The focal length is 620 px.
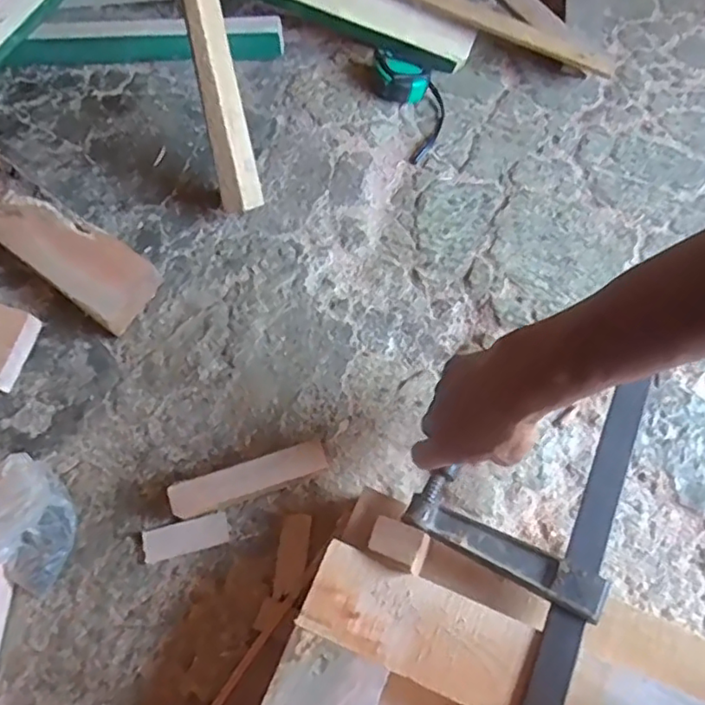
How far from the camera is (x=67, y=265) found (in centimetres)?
66.1

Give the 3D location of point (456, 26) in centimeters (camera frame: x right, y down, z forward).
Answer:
(13.1, -41.1, 78.2)

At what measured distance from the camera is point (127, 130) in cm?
77.8

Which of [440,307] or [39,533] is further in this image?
[440,307]

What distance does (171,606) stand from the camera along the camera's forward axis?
0.560m

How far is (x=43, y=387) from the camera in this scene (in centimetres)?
64.8

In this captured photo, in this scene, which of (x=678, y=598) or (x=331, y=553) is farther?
(x=678, y=598)

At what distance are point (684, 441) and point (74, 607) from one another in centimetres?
60.5

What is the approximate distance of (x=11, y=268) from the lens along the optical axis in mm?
705

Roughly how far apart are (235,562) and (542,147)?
597 mm

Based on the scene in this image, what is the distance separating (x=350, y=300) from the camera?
0.689 metres

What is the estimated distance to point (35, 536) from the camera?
0.559 metres

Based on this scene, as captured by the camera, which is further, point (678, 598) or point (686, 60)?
point (686, 60)

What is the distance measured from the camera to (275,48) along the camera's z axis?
809 mm

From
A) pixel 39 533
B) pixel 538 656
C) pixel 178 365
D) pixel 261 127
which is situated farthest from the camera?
pixel 261 127

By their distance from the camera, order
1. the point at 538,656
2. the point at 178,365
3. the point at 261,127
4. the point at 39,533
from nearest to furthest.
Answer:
the point at 538,656 < the point at 39,533 < the point at 178,365 < the point at 261,127

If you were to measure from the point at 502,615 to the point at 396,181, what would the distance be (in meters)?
0.502

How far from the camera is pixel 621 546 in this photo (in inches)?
23.36

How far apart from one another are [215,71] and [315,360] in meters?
0.318

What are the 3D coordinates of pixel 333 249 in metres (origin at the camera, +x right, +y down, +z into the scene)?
(-0.021, -0.119, 0.715)

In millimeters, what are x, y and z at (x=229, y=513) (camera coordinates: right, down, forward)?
(-117, 154, 594)

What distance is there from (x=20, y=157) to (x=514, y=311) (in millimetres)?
629

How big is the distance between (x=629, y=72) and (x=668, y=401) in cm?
45.5
